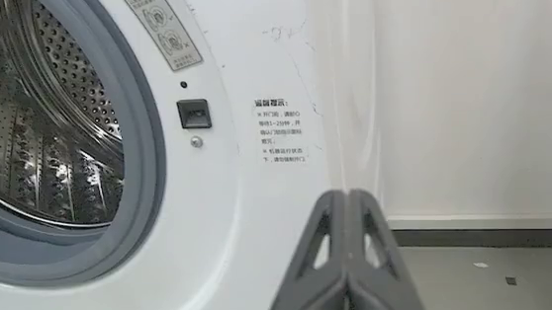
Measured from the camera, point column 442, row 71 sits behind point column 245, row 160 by 17.1 in.
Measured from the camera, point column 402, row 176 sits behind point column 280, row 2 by 23.5 in.
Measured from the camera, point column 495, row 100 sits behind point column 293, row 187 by 17.0 in.
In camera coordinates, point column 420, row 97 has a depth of 32.2 in.
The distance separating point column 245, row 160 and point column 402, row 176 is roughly 23.8 in.
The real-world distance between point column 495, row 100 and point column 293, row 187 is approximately 22.5 in.
